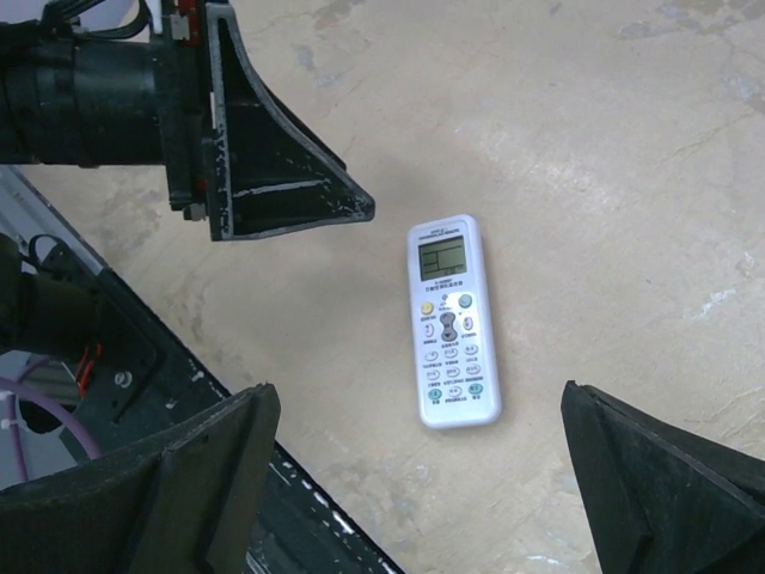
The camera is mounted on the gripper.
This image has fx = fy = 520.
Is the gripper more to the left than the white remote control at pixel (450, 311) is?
Yes
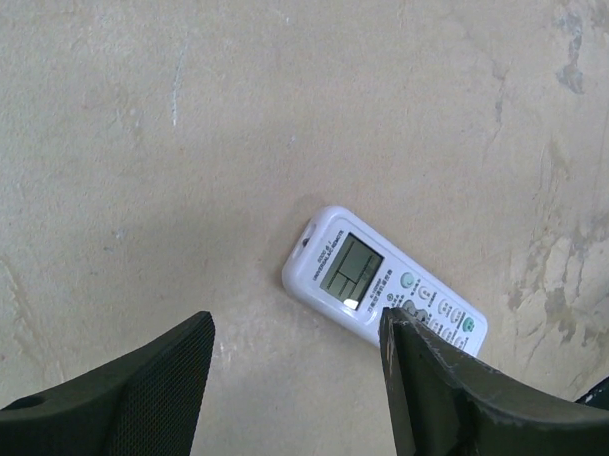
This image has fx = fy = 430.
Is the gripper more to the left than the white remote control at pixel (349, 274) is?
Yes
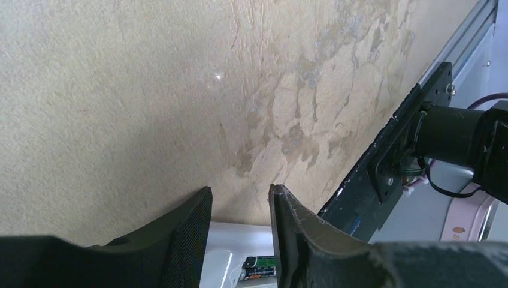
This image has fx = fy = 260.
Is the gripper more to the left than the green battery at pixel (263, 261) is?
Yes
